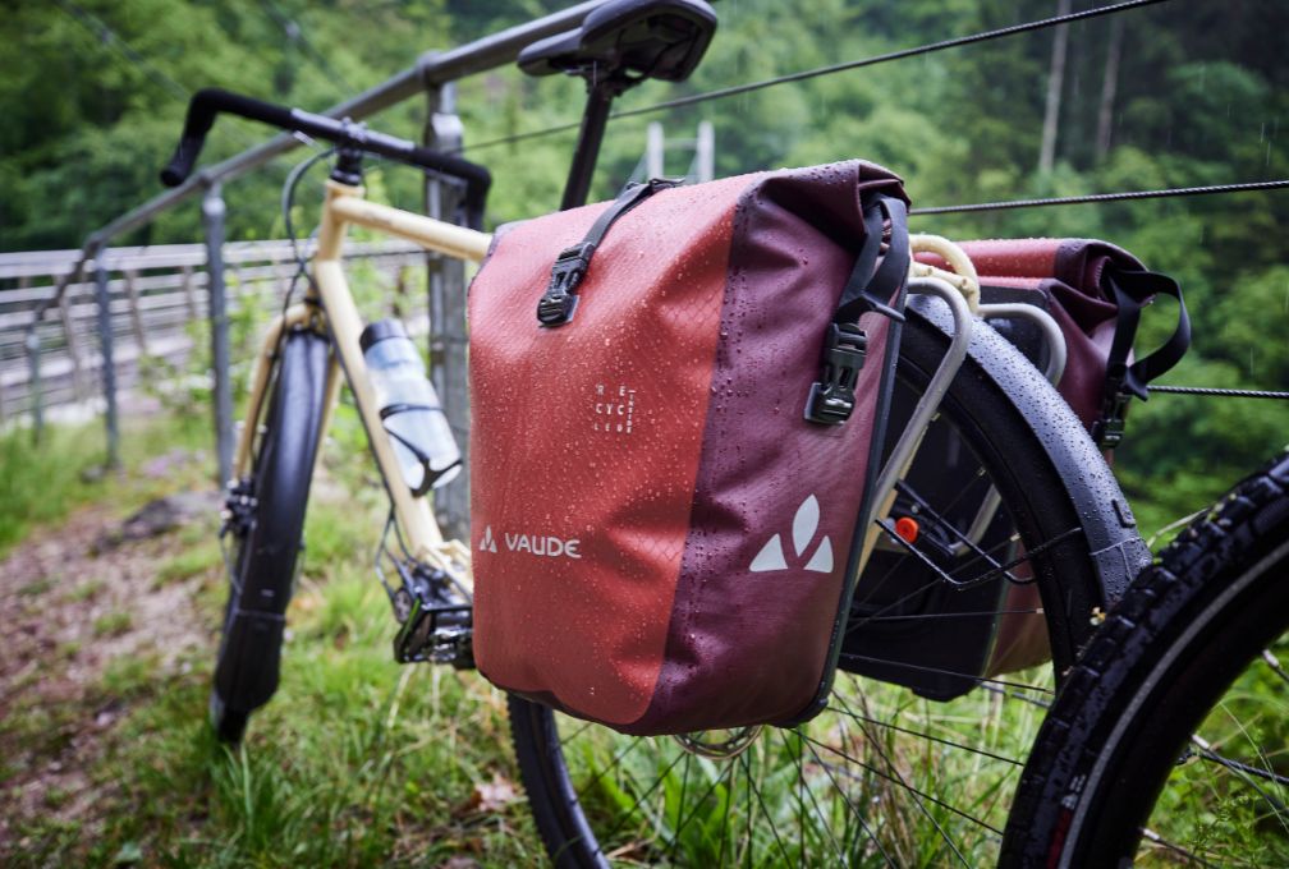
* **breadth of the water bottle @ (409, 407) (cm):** 6.4
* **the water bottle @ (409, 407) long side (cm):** 18.5
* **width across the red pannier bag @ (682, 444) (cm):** 27.0
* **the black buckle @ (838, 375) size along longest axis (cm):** 6.8
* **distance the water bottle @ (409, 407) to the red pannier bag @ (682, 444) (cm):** 57.3
